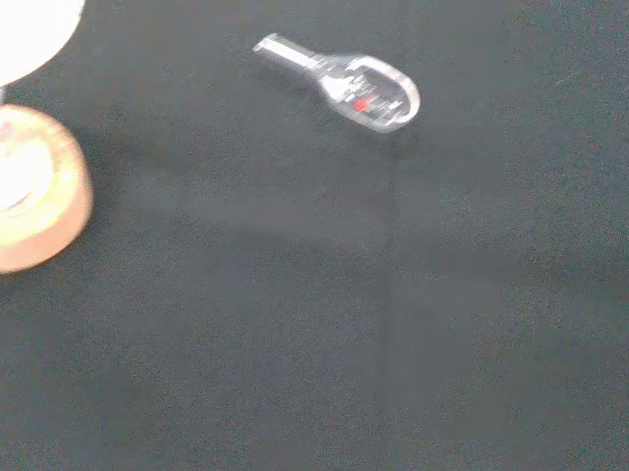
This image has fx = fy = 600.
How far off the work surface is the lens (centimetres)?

30.2

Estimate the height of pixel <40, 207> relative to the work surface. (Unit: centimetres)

2.8

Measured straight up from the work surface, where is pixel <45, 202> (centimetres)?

2.8

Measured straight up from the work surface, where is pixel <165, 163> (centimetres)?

0.0

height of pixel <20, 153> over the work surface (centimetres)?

3.3

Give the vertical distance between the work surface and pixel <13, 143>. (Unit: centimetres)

3.5

